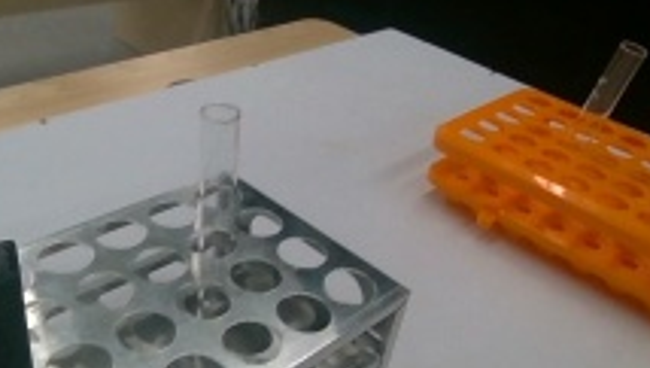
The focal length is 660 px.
**The point at (x=572, y=162) — depth? Tell me briefly.**
About 15.9in from the camera.

**How far away from the viewer does the point at (x=171, y=38) sit? Answer in a sentence.**
That's 81.4in.

**Need the farther of the point at (x=548, y=363) and the point at (x=612, y=150) from the camera. Answer in a sentence.**
I think the point at (x=612, y=150).

**Relative to the camera, is the point at (x=399, y=50) nearer than the point at (x=262, y=71)?**
no

**Tell me the distance from the viewpoint to the point at (x=116, y=290). Answer in a sentence.**
It's 8.3in away.

